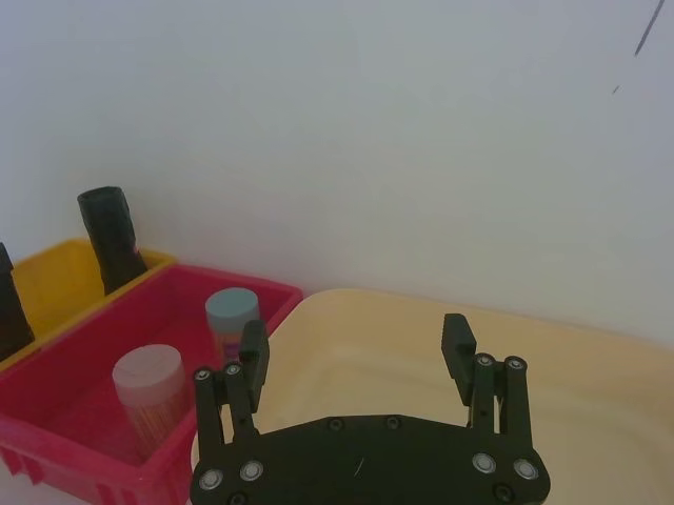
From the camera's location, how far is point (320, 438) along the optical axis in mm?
112

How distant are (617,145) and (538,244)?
9.7 cm

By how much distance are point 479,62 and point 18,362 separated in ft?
1.456

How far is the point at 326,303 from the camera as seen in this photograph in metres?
0.426

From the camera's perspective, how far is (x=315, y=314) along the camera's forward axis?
1.376ft

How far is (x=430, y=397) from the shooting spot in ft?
1.301

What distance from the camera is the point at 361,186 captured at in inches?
15.78

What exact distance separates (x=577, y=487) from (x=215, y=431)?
317 millimetres

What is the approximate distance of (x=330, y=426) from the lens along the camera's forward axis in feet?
0.377

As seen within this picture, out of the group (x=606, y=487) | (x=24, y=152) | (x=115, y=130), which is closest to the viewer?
(x=606, y=487)

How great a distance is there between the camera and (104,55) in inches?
17.32

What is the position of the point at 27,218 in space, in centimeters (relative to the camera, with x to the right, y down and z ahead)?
(-45.4, -5.0, 59.9)

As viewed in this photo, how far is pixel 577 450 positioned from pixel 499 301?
0.139 m

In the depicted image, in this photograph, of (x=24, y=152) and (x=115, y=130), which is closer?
(x=115, y=130)

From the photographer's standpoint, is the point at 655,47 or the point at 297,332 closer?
the point at 655,47

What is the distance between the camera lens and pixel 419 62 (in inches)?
13.22

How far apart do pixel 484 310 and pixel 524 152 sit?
0.490 ft

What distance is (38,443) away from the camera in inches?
10.49

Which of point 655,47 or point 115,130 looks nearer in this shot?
point 655,47

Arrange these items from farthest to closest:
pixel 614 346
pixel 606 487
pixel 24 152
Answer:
1. pixel 24 152
2. pixel 614 346
3. pixel 606 487

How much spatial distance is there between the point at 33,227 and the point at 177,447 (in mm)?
509

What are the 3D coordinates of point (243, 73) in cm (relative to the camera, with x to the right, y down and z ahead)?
(-9.1, -17.2, 39.4)

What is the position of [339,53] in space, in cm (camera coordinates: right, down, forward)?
(0.1, -17.2, 35.5)
